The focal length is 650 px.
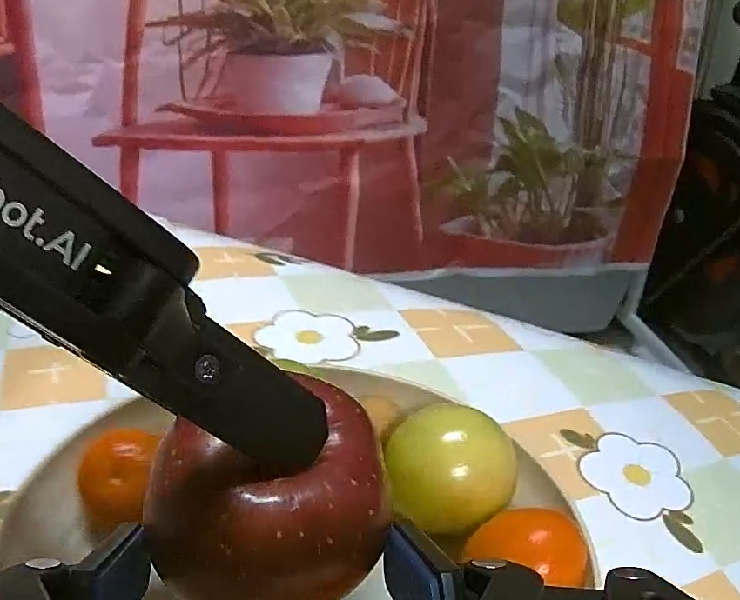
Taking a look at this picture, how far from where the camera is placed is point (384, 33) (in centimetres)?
84.3

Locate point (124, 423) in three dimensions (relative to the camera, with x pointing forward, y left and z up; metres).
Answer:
(0.233, 0.093, -0.047)

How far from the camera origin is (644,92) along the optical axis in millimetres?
989

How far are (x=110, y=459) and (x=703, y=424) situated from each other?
0.28m

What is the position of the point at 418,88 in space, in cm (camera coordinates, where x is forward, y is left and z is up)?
(89.6, -7.5, 30.3)

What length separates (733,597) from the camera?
0.21 m

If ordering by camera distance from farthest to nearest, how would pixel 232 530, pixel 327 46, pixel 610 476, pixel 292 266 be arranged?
pixel 327 46, pixel 292 266, pixel 610 476, pixel 232 530

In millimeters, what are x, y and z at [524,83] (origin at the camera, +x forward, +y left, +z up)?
(937, -242, 332)

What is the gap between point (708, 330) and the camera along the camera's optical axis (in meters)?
1.14

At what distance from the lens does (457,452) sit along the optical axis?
0.21m

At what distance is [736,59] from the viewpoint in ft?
3.31

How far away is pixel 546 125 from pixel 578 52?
13.2cm

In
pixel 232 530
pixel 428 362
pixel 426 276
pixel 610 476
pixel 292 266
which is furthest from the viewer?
pixel 426 276

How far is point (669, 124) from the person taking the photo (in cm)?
102.8

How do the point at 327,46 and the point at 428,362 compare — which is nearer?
the point at 428,362

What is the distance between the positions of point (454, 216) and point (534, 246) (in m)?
0.17

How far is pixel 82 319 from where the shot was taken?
0.07 meters

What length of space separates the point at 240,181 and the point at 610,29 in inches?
24.75

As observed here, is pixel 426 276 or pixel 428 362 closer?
pixel 428 362

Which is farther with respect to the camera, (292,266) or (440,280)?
(440,280)

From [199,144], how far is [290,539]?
0.80 meters

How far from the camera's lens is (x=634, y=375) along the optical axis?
341mm

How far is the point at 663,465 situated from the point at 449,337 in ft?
0.45
